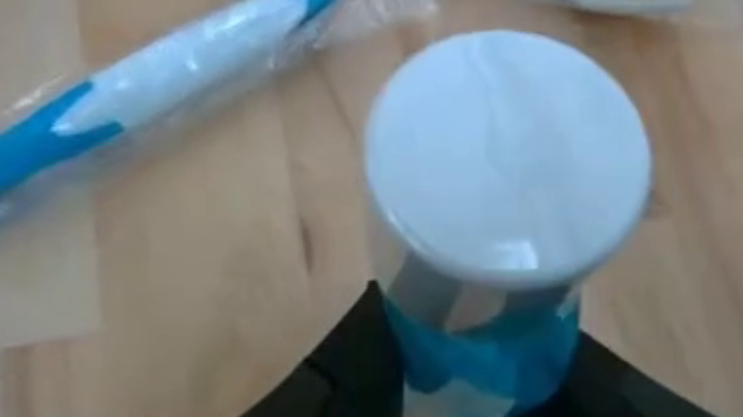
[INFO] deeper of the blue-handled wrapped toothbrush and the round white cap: blue-handled wrapped toothbrush
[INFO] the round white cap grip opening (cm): 2.5
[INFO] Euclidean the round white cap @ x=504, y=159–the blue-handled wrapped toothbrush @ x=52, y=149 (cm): 11.0
